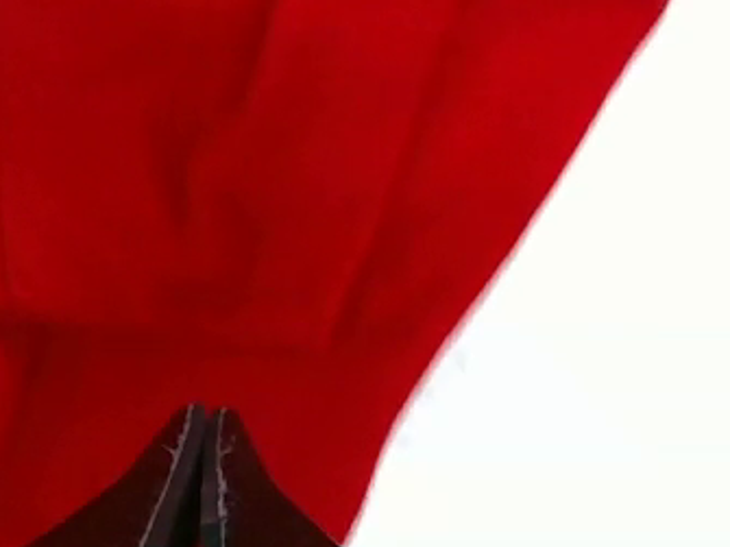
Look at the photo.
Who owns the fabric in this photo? The photo doesn't show who owns it, so I can't tell.
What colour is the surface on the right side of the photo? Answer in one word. White
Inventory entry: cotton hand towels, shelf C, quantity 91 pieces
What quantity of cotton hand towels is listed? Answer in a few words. 91 pieces
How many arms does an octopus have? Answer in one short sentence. An octopus has eight arms.
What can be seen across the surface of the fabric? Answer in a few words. Soft folds and creases
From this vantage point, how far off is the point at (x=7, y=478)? 8.1 inches
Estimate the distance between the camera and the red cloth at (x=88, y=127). 7.7 inches
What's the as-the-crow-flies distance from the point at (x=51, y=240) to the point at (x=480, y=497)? 4.9 inches
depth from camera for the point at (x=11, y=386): 8.0 inches
